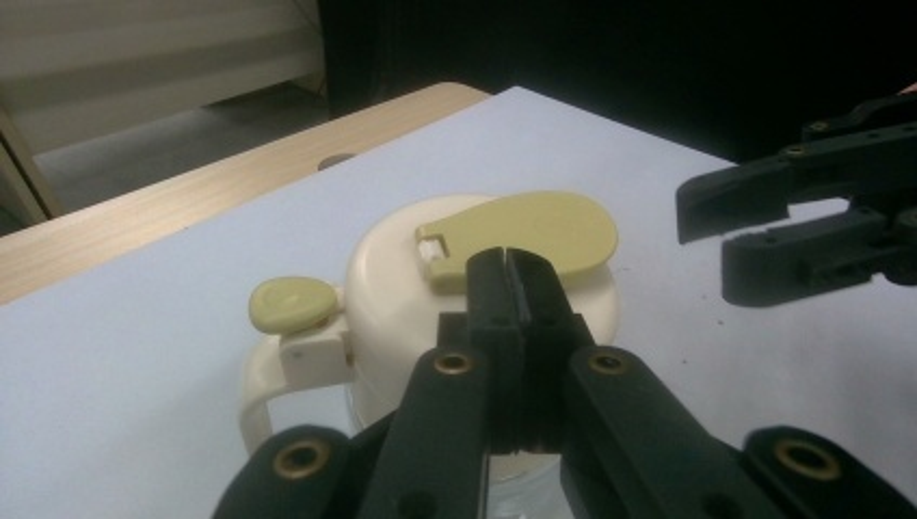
Q1. Hey, how wide's the small yellow knob at pixel (293, 301)? [millimetres]
A1. 15 millimetres

Q2. Report the point-to-point distance between the small yellow knob at pixel (293, 301) and the cream lid at pixel (390, 269). [millimetres]
A2. 28 millimetres

Q3. How long is the small yellow knob at pixel (293, 301)? [millimetres]
A3. 22 millimetres

